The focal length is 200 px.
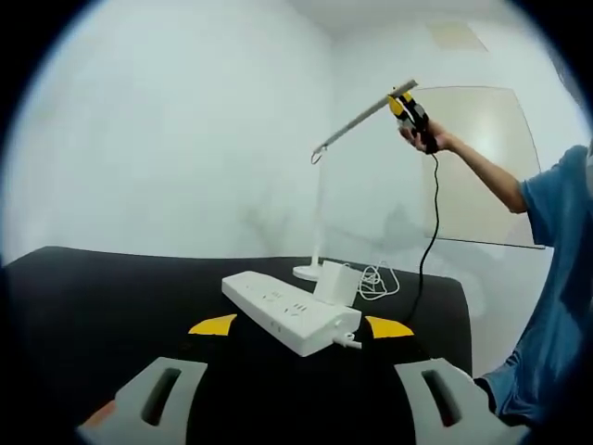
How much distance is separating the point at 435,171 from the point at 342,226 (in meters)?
0.543

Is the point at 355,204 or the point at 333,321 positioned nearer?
the point at 333,321

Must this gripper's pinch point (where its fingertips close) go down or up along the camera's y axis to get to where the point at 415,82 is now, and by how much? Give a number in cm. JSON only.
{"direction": "up", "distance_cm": 31.4}

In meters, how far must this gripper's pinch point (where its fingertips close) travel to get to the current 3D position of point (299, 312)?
0.096

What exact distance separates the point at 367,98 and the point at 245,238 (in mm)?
986

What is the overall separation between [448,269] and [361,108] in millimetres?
932

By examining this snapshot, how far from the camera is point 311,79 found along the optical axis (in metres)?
0.909

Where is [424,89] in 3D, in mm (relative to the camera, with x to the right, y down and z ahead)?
(610, -672, 642)

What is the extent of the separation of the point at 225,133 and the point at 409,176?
759 mm

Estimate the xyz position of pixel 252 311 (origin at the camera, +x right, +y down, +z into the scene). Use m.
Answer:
(-0.064, 0.113, 0.237)

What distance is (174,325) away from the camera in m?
0.169

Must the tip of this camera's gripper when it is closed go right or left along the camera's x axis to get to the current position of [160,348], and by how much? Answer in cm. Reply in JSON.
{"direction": "left", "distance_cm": 12.8}

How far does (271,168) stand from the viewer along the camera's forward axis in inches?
30.26

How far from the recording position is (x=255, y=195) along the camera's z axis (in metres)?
0.721

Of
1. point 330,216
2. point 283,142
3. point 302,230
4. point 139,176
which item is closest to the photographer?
point 139,176

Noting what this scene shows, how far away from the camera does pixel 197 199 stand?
22.12 inches

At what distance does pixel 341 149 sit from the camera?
102.8 cm

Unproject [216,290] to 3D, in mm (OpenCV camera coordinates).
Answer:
(-153, 117, 320)

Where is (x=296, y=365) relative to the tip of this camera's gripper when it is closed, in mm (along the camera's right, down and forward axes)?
(-1, 79, 25)

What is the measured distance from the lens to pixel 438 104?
0.602m

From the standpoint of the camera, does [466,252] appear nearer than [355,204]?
Yes

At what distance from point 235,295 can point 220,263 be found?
29.5 cm

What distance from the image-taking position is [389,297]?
37.1 cm

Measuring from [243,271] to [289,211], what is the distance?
416mm

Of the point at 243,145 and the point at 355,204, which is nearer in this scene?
the point at 243,145

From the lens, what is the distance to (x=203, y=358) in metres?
0.062

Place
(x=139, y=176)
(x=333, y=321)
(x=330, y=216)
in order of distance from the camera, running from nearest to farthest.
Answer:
(x=333, y=321) < (x=139, y=176) < (x=330, y=216)
